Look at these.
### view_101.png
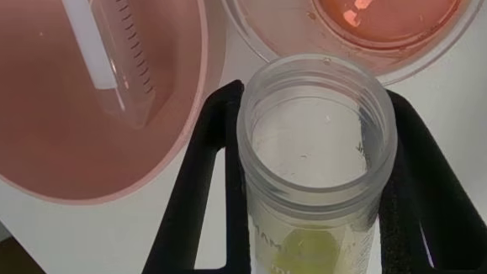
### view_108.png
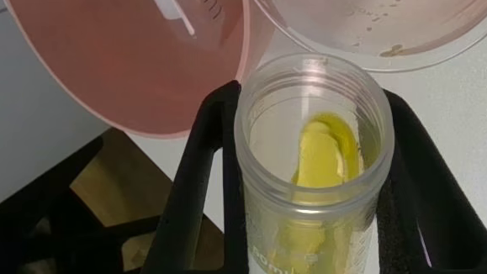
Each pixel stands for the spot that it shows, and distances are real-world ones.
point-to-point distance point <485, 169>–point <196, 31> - 0.157 m
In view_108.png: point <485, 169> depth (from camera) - 0.260 m
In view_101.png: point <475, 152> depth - 0.254 m
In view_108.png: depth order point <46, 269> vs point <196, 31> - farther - point <46, 269>
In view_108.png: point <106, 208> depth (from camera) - 2.291 m
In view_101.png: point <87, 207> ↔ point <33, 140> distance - 0.084 m
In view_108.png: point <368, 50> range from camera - 0.146 m
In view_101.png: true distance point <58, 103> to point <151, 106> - 0.051 m
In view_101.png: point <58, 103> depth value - 0.294 m
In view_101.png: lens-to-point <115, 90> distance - 0.269 m
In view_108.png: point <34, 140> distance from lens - 0.694 m
